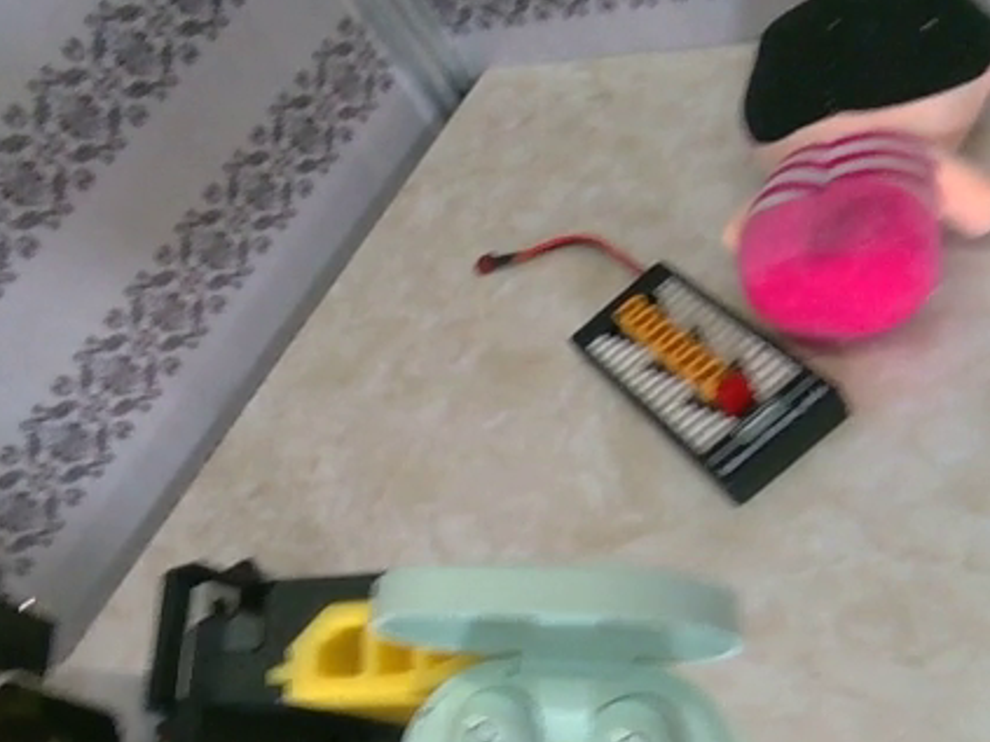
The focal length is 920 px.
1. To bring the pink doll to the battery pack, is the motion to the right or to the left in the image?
left
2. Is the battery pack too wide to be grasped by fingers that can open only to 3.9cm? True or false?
true
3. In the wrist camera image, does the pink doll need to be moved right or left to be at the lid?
left
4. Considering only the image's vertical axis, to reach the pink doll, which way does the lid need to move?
up
